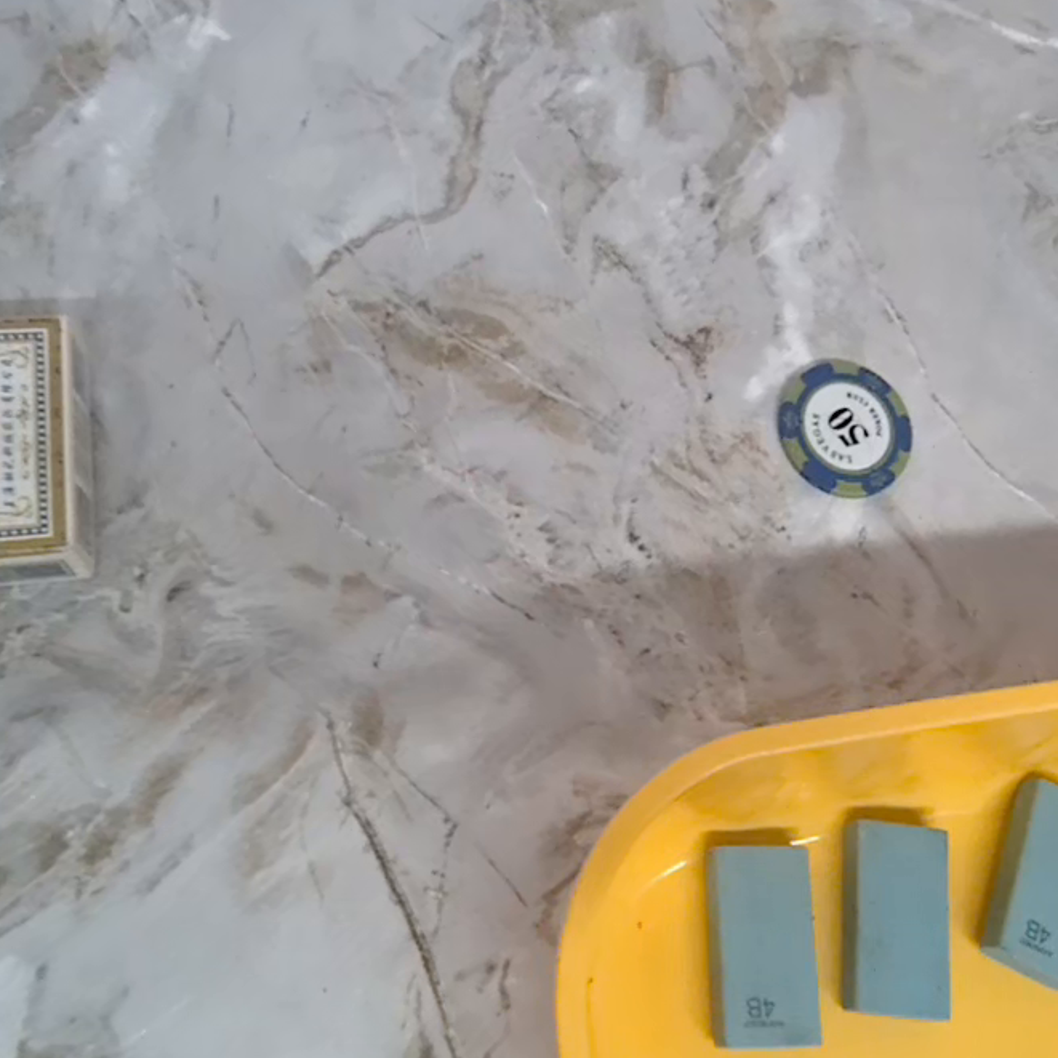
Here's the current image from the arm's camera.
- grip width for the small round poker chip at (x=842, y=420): 4 cm.
